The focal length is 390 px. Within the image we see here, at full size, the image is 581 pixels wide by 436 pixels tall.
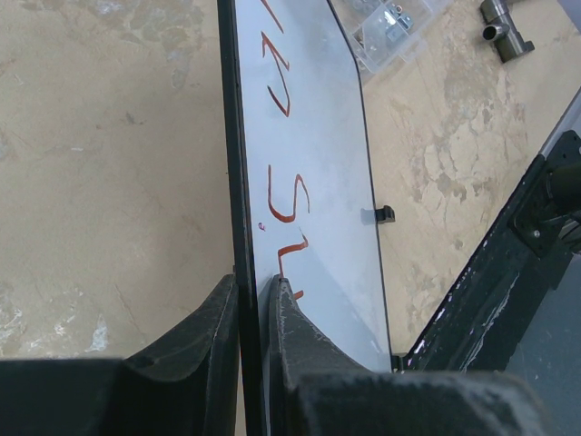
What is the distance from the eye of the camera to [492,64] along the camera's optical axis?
547 millimetres

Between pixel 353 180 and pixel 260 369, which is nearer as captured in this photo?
pixel 260 369

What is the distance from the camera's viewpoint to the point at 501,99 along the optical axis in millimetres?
545

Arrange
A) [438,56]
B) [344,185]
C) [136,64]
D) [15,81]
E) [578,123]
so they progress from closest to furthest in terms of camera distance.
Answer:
[344,185] → [15,81] → [136,64] → [438,56] → [578,123]

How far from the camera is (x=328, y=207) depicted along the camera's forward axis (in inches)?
9.39

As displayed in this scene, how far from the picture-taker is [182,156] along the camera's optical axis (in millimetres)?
359

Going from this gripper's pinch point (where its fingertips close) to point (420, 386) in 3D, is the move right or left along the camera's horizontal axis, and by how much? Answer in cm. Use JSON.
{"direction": "right", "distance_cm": 2.4}

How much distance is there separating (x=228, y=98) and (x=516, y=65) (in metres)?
0.58

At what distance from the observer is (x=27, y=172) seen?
308 mm

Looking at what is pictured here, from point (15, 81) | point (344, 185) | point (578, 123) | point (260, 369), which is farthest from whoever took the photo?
point (578, 123)

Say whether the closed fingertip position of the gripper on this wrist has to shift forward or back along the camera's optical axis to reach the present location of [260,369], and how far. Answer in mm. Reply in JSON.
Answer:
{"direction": "back", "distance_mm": 81}

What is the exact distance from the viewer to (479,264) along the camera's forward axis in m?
0.48

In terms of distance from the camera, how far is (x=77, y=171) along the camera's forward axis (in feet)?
1.06

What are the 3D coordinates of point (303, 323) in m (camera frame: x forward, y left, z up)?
(0.096, -0.003, -0.026)

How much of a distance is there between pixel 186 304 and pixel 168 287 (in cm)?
2.2

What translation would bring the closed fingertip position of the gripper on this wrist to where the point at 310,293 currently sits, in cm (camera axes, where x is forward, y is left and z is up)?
(3.8, -2.2, -1.0)

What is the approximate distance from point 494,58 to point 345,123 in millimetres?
359

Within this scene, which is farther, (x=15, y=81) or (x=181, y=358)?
(x=15, y=81)

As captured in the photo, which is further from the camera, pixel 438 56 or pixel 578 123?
pixel 578 123

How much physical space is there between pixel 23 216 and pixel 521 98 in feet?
2.05

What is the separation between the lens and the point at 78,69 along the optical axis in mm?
335

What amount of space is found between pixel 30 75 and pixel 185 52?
0.448 ft

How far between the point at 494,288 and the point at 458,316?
0.218ft

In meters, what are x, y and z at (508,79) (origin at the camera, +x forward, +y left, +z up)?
(0.557, -0.307, 0.195)

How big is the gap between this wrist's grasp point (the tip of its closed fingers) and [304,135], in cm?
9.7

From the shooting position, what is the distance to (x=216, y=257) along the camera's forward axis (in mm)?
358

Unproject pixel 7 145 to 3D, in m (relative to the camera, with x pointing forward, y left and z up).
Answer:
(0.305, 0.229, 0.058)
